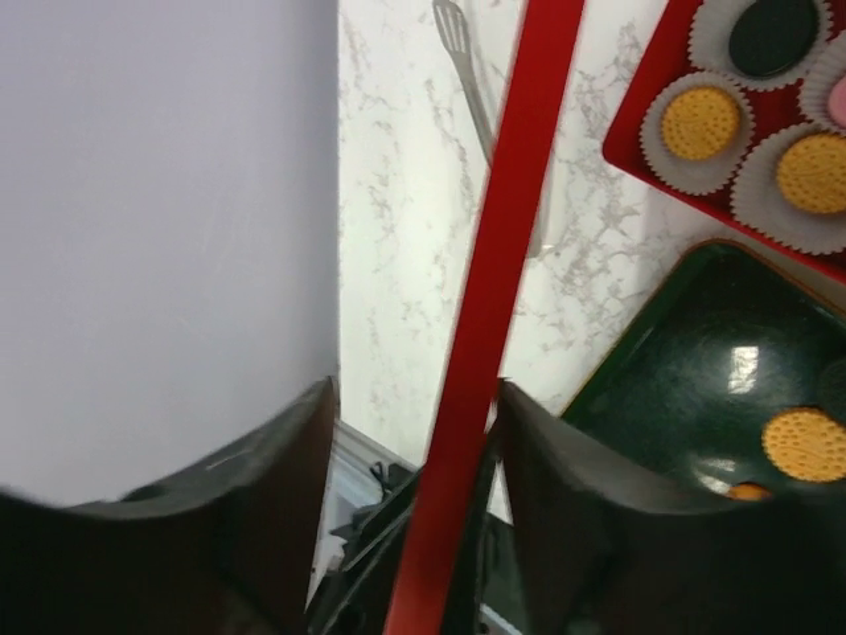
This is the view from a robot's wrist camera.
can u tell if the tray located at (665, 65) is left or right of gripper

right

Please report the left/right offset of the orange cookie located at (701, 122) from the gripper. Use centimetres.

19.4 to the right

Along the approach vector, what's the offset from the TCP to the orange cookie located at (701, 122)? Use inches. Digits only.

9.6

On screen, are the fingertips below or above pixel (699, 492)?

above

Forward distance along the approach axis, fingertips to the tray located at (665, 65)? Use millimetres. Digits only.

275

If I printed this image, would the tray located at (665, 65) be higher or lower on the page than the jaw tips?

higher

